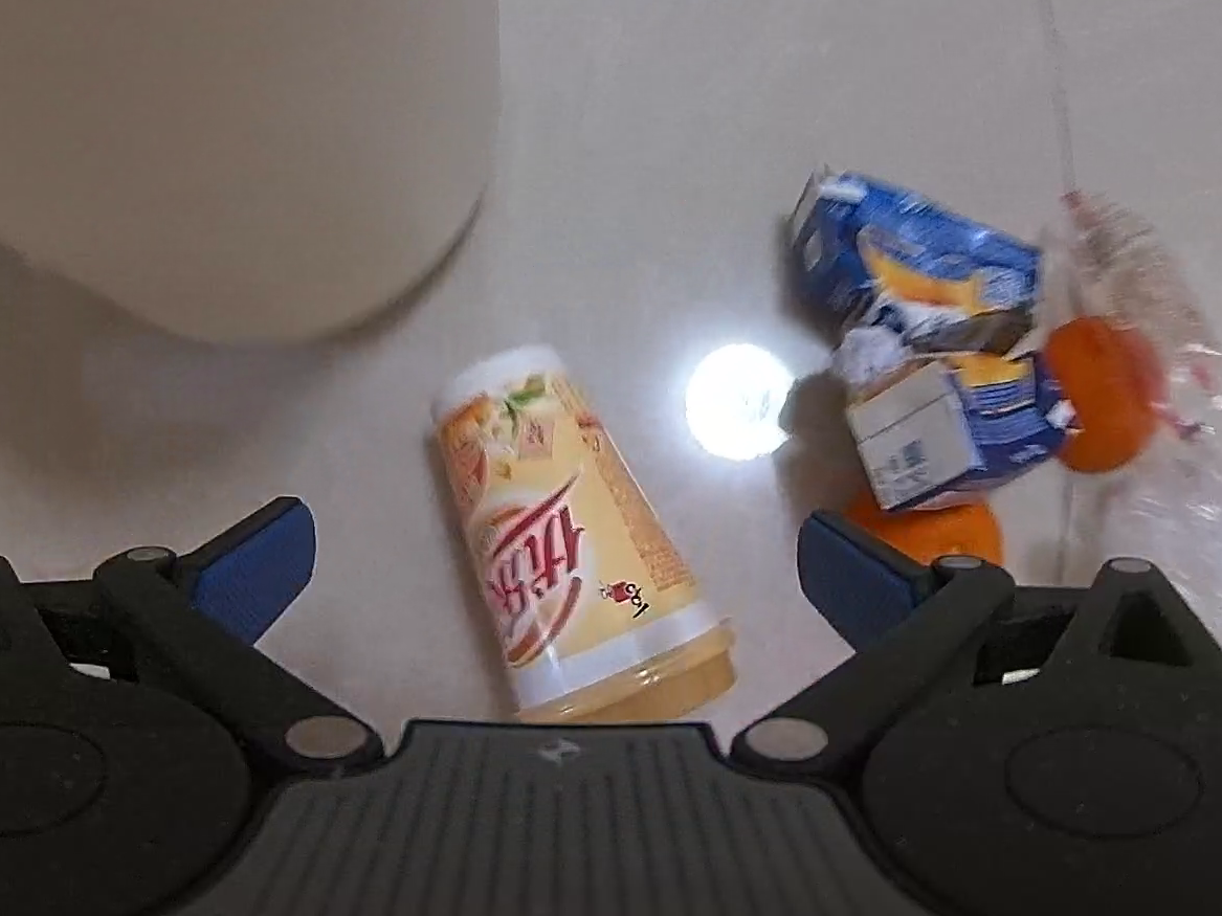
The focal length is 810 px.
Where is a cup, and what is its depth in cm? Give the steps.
Pixel: (576, 546)
Opposite edges: (474, 572), (654, 515)
Size in pixels = sqrt((654 - 474)**2 + (572 - 515)**2) = 189 px
Actual size ~ 6.1 cm
Depth = focal length * actual size / size in pixels = 810 * 6.1 / 189 = 26.1 cm
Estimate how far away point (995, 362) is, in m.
0.276
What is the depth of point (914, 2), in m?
0.386
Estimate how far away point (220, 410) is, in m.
0.323
